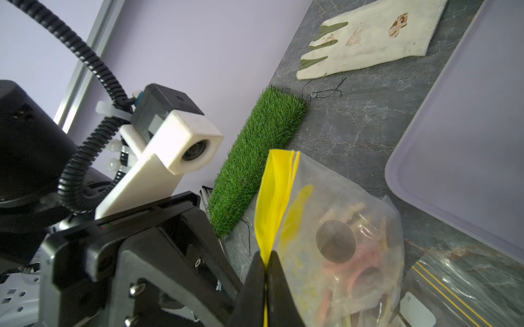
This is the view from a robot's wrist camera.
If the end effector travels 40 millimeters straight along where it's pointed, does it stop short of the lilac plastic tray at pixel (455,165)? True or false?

true

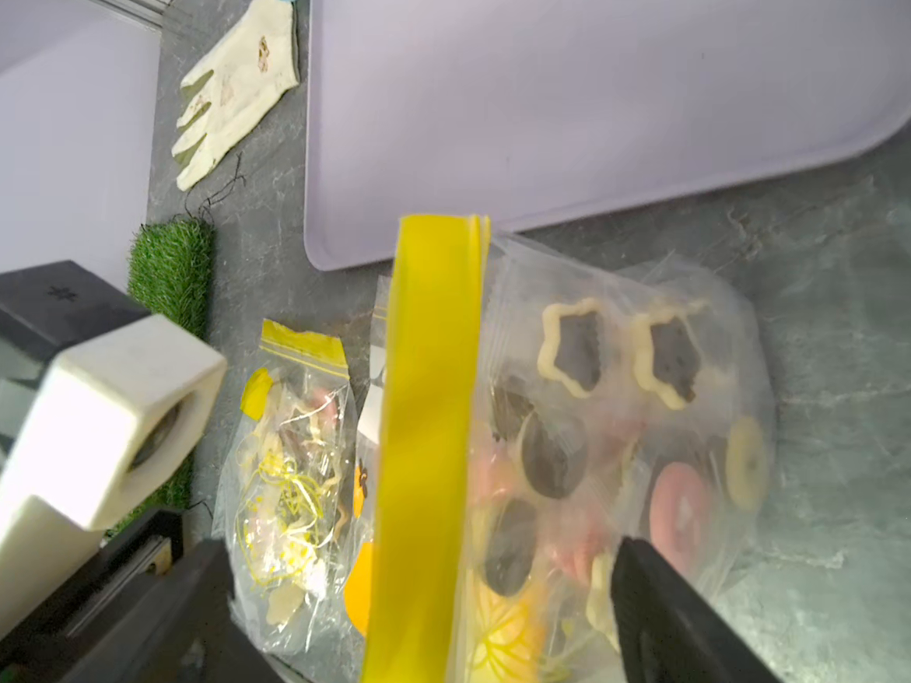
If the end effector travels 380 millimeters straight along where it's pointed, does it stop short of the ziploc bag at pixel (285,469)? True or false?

false

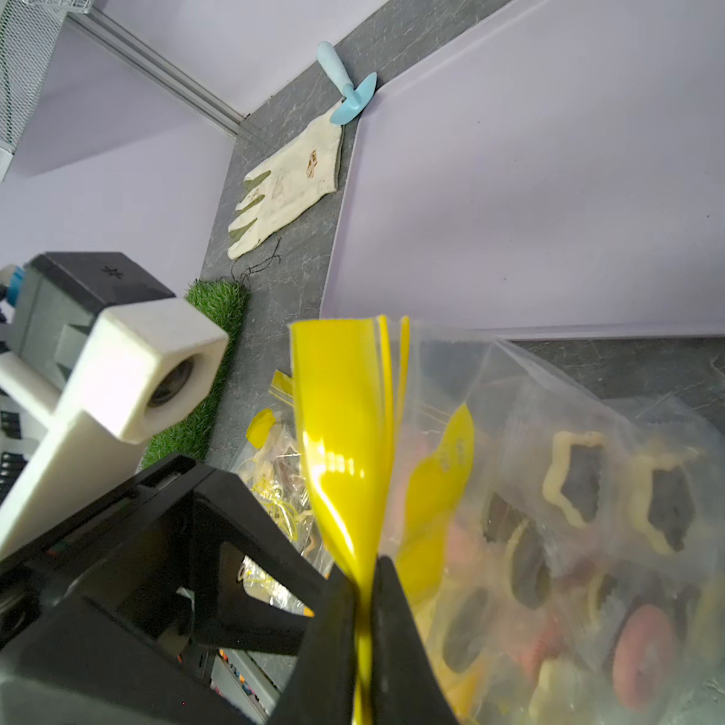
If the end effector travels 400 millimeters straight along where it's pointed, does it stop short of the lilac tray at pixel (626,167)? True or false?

false

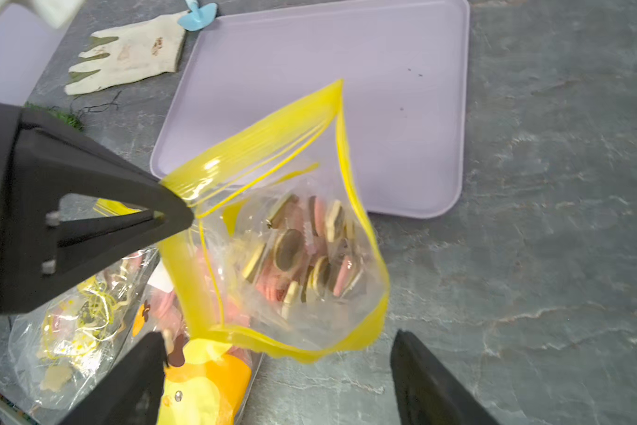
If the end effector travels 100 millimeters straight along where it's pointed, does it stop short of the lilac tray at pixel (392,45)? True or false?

true

